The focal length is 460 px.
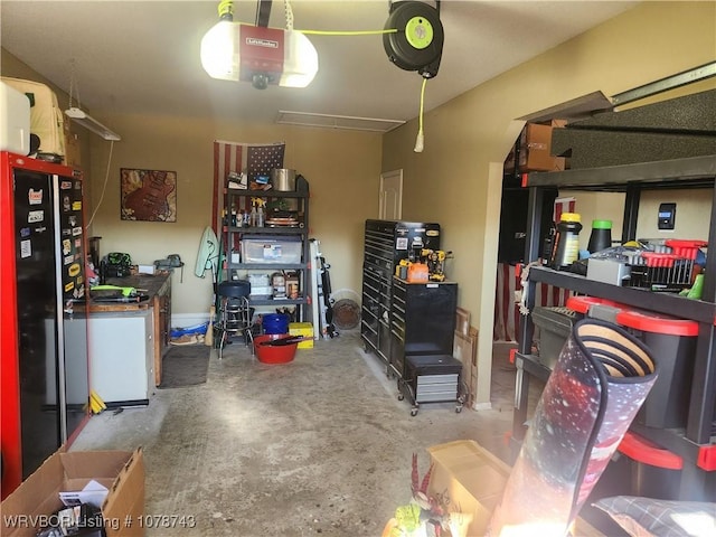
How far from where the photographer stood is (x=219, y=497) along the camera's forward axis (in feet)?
8.04

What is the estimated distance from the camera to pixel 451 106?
13.1ft

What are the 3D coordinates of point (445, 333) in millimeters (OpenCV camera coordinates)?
(750, 559, 3945)

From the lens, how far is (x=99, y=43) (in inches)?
114

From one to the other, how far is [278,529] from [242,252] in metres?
3.52

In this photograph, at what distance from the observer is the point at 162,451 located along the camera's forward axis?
2.90 meters

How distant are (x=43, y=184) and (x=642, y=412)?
112 inches

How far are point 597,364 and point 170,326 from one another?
207 inches

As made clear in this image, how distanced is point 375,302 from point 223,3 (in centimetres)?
336

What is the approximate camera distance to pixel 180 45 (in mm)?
2850

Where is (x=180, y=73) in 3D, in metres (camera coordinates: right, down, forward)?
(-1.33, -1.46, 3.46)

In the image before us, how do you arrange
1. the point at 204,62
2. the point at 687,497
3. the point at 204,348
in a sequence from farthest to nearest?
the point at 204,348 > the point at 204,62 > the point at 687,497

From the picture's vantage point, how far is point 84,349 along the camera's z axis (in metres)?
3.14

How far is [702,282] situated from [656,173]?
0.34m

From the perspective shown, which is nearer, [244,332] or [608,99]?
[608,99]

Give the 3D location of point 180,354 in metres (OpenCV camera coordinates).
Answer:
(-1.86, 0.90, 4.85)

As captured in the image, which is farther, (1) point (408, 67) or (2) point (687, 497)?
(1) point (408, 67)

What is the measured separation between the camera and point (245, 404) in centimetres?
363

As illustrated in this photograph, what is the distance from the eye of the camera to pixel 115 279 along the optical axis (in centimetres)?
476

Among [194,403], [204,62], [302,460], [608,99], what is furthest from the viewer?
[194,403]

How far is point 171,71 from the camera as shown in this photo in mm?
3416

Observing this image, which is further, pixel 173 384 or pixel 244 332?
pixel 244 332

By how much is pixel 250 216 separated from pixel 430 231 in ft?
7.22
